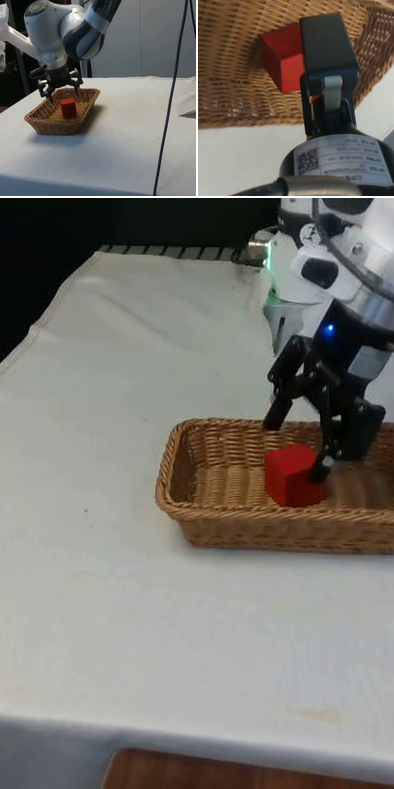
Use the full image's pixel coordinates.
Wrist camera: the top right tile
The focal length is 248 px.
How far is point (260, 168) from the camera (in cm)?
51.4
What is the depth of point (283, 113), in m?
0.32
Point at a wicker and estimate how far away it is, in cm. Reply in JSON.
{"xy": [208, 61], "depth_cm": 26.0}
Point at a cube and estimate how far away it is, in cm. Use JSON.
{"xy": [279, 55], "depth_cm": 23.9}
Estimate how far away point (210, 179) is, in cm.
45.6
